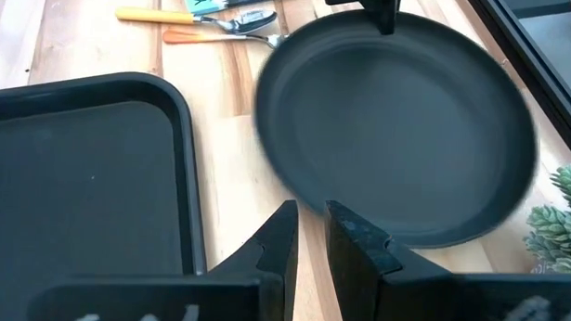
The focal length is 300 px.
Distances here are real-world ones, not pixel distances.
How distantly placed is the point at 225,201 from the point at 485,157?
0.822 ft

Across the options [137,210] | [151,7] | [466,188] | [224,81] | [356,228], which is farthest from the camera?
[151,7]

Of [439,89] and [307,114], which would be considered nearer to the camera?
[307,114]

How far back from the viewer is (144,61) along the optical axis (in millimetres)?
330

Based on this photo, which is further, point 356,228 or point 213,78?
point 213,78

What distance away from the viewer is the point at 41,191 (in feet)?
0.850

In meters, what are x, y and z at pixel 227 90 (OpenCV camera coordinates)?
(-0.061, -0.074, 0.316)

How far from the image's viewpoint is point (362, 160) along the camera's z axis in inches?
11.19

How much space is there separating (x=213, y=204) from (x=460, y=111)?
269mm

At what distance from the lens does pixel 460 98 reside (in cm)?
32.0

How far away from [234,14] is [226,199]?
23.6 centimetres

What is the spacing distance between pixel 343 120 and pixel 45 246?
11.12 inches

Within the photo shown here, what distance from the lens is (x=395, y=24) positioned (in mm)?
320

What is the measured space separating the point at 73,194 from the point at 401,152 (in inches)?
11.84

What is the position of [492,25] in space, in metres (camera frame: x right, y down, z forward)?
(0.255, -0.167, 0.367)

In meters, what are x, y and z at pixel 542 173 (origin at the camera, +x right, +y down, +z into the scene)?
(0.247, 0.013, 0.286)

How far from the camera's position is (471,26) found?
0.373 meters

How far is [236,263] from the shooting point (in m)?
0.062

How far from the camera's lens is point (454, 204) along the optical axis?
0.881ft

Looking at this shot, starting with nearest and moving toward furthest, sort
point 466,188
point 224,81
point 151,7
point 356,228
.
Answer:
point 356,228 → point 466,188 → point 224,81 → point 151,7

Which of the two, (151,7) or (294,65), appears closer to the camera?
(294,65)

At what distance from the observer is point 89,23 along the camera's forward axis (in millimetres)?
352

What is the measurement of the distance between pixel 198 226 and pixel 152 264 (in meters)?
0.048
